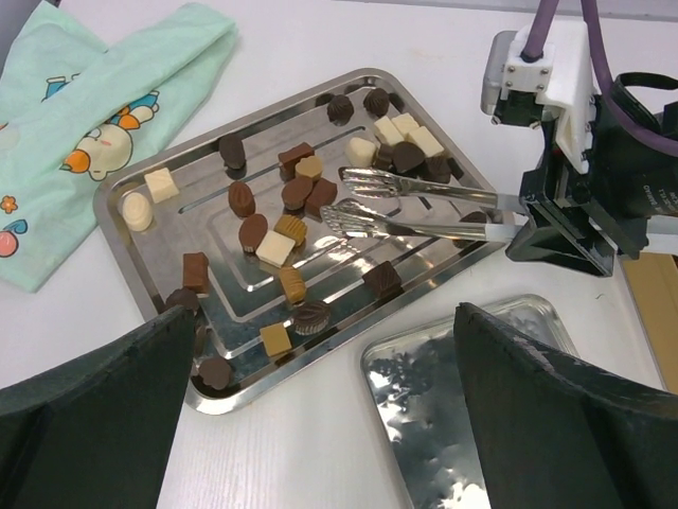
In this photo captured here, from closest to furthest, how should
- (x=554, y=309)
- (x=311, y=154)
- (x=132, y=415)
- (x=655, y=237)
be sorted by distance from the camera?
(x=132, y=415) < (x=655, y=237) < (x=554, y=309) < (x=311, y=154)

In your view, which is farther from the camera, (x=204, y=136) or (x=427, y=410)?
(x=204, y=136)

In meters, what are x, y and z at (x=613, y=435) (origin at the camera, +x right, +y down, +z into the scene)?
(0.040, 0.026, 0.066)

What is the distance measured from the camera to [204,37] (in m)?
0.48

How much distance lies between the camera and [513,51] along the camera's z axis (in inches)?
8.86

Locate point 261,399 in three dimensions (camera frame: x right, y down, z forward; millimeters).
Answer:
(-64, 118, 372)

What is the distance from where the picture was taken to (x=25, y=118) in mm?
432

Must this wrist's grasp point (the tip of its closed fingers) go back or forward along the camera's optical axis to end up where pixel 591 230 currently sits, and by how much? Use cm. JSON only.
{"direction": "forward", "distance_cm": 13.2}

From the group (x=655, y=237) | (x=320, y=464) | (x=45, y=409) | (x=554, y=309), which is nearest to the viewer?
(x=45, y=409)

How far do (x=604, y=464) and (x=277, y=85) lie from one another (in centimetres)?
51.0

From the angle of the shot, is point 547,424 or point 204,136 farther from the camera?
point 204,136

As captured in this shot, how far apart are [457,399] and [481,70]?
0.38 metres

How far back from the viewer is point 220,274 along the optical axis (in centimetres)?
41.4

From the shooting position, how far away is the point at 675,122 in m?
0.23

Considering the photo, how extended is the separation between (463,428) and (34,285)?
38.4 cm

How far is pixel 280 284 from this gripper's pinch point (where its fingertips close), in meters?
0.27

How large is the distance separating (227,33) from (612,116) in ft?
1.34

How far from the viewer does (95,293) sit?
39.9 centimetres

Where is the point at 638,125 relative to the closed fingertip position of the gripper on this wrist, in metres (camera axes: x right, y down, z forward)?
(0.161, -0.086, 0.091)

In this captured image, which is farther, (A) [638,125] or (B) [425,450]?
(B) [425,450]

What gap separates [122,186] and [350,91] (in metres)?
0.26

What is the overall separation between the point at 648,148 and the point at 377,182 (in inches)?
8.92

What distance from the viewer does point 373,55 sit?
1.785 ft

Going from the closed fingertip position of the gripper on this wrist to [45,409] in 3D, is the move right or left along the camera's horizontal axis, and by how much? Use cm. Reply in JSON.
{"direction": "left", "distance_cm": 4.0}

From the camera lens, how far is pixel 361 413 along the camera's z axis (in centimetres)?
37.3

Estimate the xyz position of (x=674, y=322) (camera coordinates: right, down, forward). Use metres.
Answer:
(0.280, 0.057, 0.385)

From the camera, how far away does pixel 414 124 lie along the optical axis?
19.07 inches
